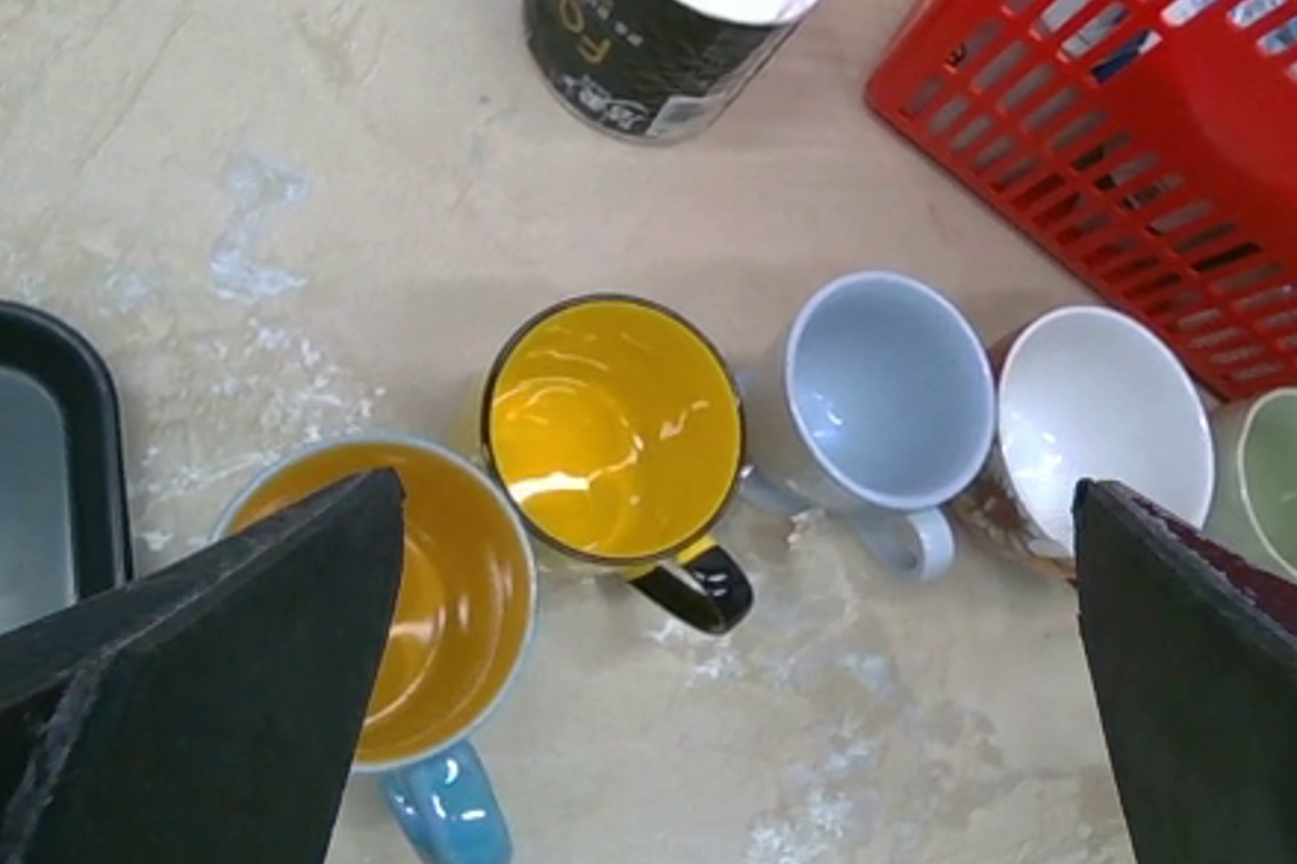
Is there more horizontal room between the white mug at pixel (874, 396) and the left edge of the photo than between it and the right edge?
A) no B) yes
-> B
Turn this picture upside down. Is the yellow mug at pixel (611, 426) then on the left or right of the white mug at pixel (874, 396)?
A) right B) left
-> A
